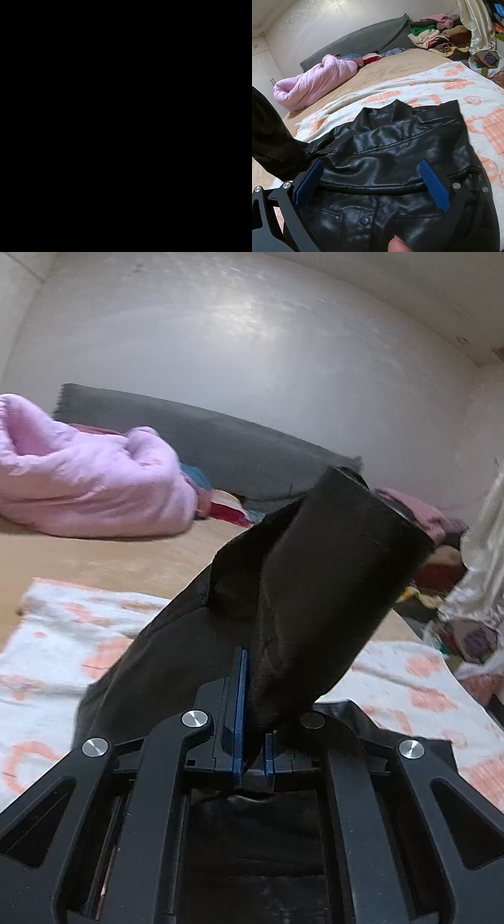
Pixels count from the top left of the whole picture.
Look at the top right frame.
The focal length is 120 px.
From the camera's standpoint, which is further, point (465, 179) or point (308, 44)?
point (308, 44)

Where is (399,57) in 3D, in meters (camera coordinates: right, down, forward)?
(0.253, -0.794, 1.188)

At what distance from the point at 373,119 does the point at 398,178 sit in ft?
0.704

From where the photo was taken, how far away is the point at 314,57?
1676 millimetres

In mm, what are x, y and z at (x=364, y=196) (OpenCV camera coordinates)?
(-24, 132, 193)

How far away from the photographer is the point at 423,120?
0.254 m

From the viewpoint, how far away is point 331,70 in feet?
2.997

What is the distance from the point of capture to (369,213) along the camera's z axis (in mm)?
162

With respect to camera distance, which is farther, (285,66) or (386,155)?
(285,66)

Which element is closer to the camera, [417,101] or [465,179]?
[465,179]

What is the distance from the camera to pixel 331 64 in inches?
35.89

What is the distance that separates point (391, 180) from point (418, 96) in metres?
0.314

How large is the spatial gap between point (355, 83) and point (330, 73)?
0.286 m

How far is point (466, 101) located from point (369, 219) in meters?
0.395

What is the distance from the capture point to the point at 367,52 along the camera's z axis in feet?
5.331

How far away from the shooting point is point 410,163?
208 mm

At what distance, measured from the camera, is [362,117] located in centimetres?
37.0
